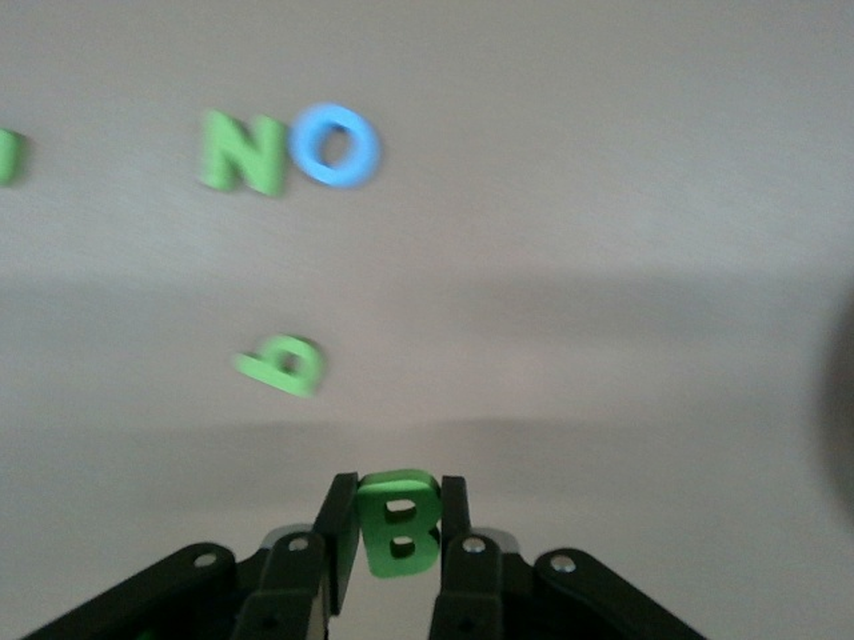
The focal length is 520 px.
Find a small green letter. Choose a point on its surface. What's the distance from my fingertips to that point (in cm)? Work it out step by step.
Where the fingertips would meet: at (398, 521), depth ≈ 16.4 cm
Small green letter: at (402, 536), depth ≈ 14.7 cm
Ahead = object depth - fingertip depth = 14.7 - 16.4 = -1.7 cm
Right of the fingertips ≈ 0.2 cm
Down from the fingertips ≈ -0.2 cm
Total distance = √(ahead² + right² + down²) = √((-1.7)² + 0.2² + (-0.2)²) = 1.7 cm
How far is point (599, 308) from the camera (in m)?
0.234
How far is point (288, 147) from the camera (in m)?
0.221
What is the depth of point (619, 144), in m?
0.226
